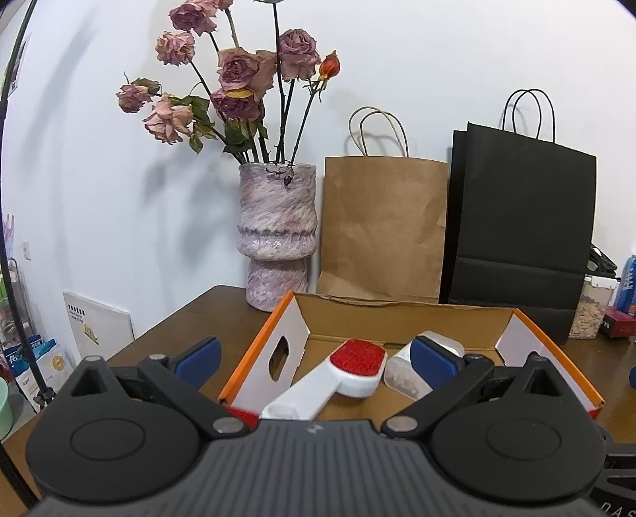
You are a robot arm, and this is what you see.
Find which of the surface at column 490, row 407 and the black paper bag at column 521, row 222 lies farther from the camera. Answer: The black paper bag at column 521, row 222
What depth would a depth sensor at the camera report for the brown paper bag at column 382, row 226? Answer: 0.454 m
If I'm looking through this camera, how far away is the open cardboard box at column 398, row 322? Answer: 0.385 m
